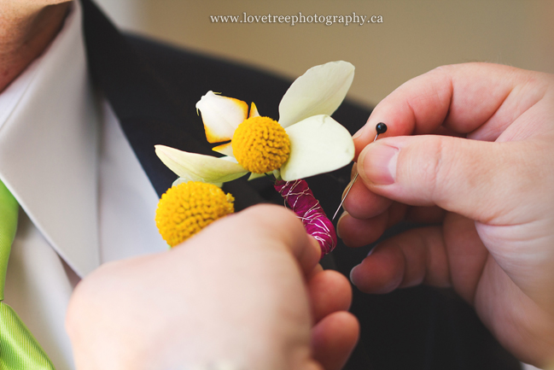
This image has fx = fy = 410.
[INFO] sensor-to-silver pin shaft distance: 7 in
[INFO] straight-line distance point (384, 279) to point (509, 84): 4 in
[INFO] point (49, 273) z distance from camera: 8 in
